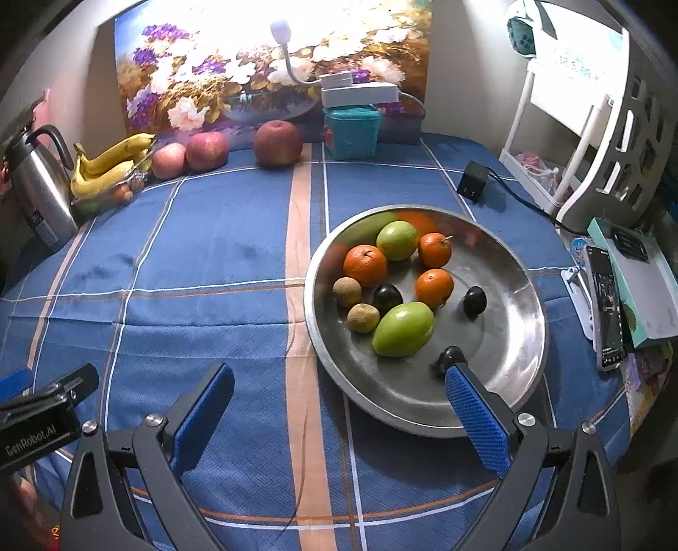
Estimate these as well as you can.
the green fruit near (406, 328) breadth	3.8 cm
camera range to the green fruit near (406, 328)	18.7 cm
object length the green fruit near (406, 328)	5.3 cm
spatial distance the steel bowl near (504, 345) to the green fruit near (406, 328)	11.7 cm
